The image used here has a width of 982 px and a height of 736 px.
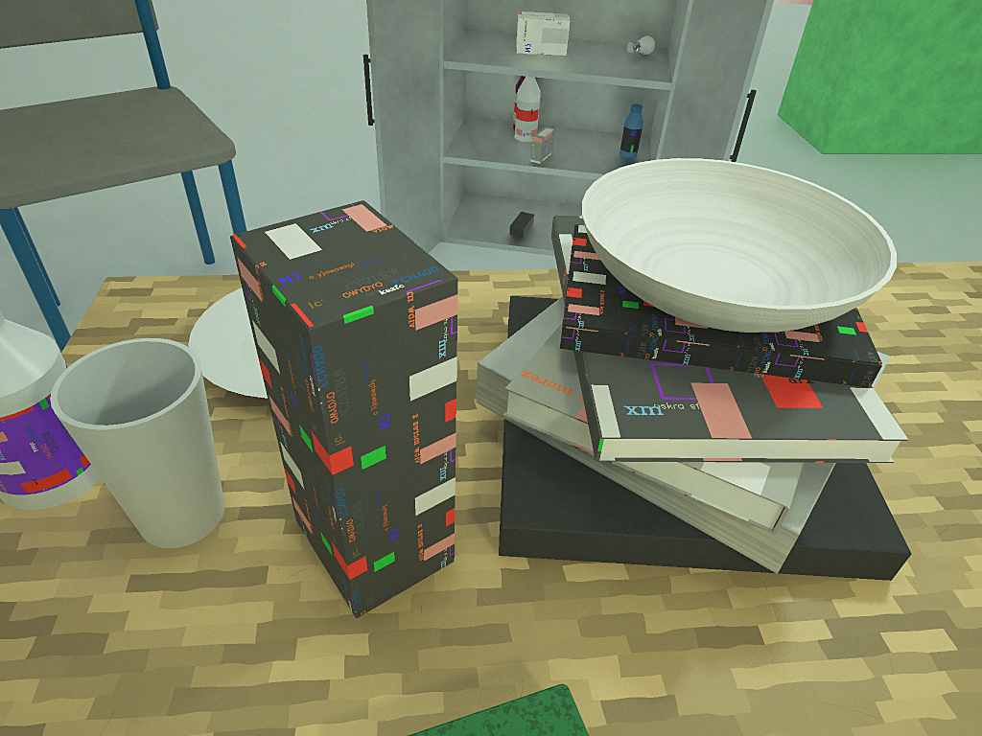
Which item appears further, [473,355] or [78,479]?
[473,355]

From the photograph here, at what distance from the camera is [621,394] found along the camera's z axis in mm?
368

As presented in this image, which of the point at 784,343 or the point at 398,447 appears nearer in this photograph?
the point at 398,447

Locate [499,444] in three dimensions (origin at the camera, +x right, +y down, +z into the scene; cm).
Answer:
(0.6, 5.4, 48.4)

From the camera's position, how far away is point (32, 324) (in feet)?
5.25

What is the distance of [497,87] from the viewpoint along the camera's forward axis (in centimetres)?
195.9

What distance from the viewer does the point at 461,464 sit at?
1.535 feet

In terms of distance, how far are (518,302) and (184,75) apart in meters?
3.02

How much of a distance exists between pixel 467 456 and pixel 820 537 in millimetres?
226

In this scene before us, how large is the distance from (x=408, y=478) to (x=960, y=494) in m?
0.39

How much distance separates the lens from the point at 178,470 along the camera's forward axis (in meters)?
0.37

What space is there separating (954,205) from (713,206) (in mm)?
2369

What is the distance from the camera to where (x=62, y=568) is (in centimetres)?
39.4

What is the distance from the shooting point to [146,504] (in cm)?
37.3

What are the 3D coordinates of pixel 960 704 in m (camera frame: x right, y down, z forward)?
(0.246, 0.177, 0.356)

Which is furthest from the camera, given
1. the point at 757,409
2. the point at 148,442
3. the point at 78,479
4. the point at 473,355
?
the point at 473,355

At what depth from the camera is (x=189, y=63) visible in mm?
3091
